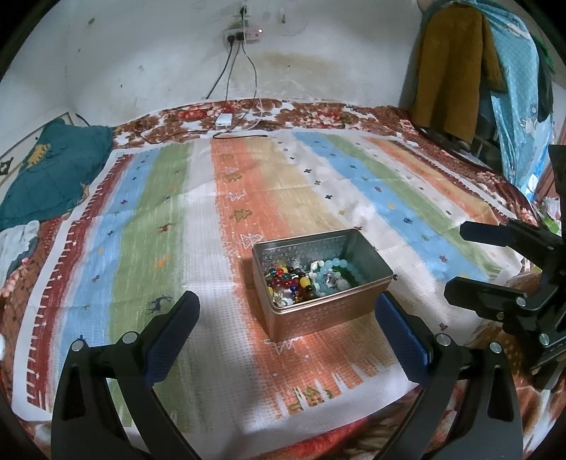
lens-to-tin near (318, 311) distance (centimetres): 20.2
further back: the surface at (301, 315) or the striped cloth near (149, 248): striped cloth near (149, 248)
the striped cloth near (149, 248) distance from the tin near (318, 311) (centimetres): 28.0
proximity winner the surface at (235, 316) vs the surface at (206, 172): surface at (235, 316)
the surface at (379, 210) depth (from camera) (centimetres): 43.6
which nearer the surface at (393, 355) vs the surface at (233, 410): surface at (233, 410)
